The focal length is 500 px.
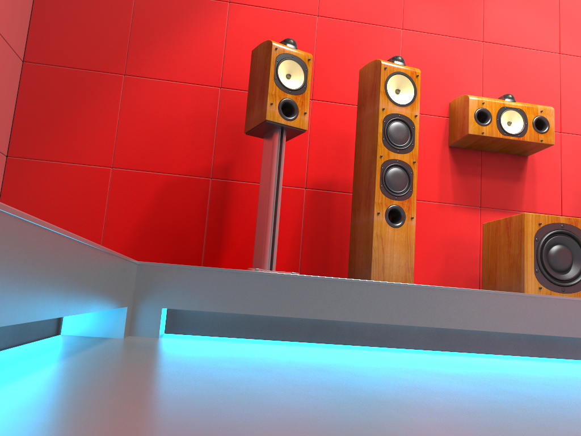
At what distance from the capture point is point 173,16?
2.72 metres

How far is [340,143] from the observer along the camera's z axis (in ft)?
9.03

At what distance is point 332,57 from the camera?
9.26 ft

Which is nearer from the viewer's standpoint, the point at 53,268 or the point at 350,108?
the point at 53,268

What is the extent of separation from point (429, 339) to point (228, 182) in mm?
1256

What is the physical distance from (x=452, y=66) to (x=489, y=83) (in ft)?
0.81

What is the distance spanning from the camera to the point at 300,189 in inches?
106

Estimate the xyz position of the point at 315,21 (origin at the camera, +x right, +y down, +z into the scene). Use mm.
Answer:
(139, -1106, 2838)

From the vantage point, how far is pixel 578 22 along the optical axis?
3.10m

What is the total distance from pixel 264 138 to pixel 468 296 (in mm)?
1084

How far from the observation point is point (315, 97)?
2.77 meters

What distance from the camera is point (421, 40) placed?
9.58 feet

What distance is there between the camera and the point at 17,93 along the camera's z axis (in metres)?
2.53

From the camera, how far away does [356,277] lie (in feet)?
7.28

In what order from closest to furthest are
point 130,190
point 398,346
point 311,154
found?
point 398,346 < point 130,190 < point 311,154

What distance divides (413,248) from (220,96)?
1305 millimetres

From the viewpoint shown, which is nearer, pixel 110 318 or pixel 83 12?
pixel 110 318

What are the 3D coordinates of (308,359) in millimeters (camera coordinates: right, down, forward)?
(51, 400, 1426)

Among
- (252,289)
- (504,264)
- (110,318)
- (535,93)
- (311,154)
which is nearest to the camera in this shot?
(110,318)

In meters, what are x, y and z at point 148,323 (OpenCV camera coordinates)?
(-0.48, 0.36, 1.71)

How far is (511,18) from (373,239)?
6.14 ft

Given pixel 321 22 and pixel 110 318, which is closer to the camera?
pixel 110 318

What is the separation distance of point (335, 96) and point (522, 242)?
1.24 meters
